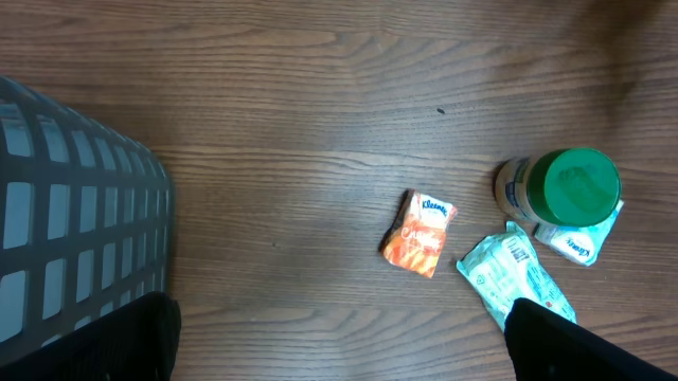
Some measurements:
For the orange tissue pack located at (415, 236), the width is 51 millimeters.
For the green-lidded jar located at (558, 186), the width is 61 millimeters.
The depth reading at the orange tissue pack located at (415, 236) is 326 millimeters.
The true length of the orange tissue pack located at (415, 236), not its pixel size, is 73 millimeters.
